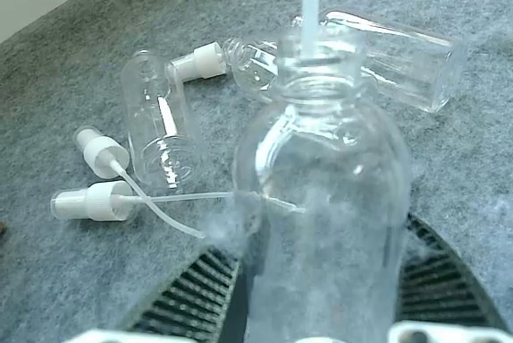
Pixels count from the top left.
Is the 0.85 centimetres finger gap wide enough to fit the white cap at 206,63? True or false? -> false
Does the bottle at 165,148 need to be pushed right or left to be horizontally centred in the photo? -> right
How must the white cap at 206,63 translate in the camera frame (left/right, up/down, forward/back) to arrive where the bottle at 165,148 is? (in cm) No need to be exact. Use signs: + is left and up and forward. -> +2, -6, -2
